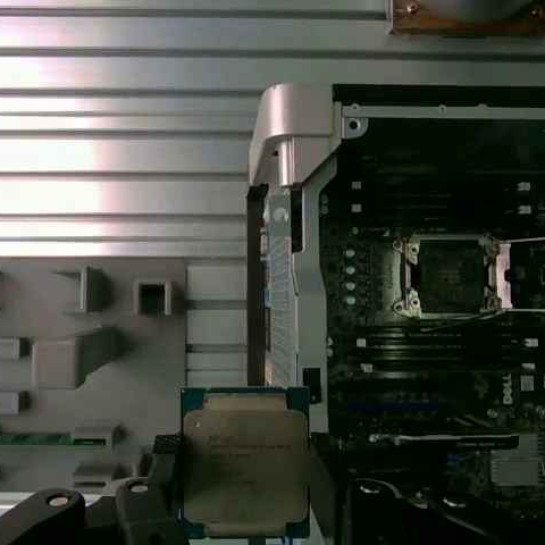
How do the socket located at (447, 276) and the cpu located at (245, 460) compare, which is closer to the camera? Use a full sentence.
Between the cpu located at (245, 460) and the socket located at (447, 276), the nearer to the camera turns out to be the cpu.

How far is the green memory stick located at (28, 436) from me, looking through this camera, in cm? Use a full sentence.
From where the picture was taken, the green memory stick located at (28, 436) is about 39.3 cm away.

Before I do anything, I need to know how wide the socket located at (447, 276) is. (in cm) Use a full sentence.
The real width of the socket located at (447, 276) is roughly 5.9 cm.

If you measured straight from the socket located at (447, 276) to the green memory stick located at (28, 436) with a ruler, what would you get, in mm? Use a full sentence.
The distance of the socket located at (447, 276) from the green memory stick located at (28, 436) is about 395 mm.

